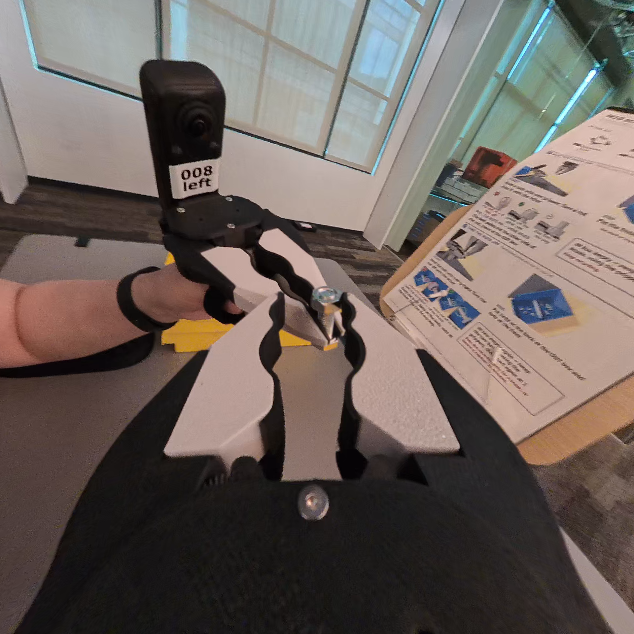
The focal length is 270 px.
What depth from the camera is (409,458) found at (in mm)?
63

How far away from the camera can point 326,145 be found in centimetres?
287.7

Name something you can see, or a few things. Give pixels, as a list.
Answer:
- black band [129,303]

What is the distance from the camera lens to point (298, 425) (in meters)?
0.41

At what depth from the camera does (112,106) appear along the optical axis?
197.6cm

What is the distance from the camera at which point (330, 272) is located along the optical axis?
2.760ft

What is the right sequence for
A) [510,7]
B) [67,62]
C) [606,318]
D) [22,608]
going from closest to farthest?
[22,608]
[606,318]
[67,62]
[510,7]

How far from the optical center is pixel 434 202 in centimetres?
370.2

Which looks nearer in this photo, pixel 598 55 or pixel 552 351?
pixel 552 351

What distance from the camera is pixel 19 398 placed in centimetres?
31.9

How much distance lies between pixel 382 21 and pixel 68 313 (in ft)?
11.44

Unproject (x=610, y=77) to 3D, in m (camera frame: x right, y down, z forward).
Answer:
(4.181, -3.418, 3.795)

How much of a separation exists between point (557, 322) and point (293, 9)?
307.4cm

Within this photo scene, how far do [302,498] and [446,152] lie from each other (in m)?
3.85

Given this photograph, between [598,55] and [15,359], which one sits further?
[598,55]

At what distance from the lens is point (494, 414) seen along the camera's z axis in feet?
1.10

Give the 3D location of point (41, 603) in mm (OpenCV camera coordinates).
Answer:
(-44, 45, 42)

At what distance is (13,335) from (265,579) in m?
0.42
